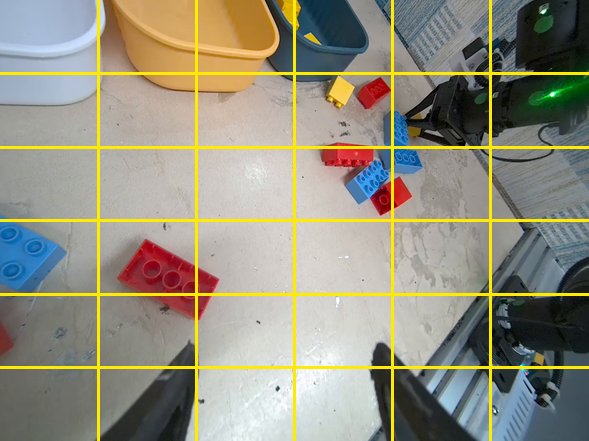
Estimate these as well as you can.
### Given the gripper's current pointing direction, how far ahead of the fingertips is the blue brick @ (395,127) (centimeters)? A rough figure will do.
36cm

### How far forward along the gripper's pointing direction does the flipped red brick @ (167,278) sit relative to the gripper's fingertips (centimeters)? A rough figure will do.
9cm

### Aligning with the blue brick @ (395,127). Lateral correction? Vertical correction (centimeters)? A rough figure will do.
19cm to the right / 2cm up

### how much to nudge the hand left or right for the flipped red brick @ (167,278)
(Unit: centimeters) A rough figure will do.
9cm to the left

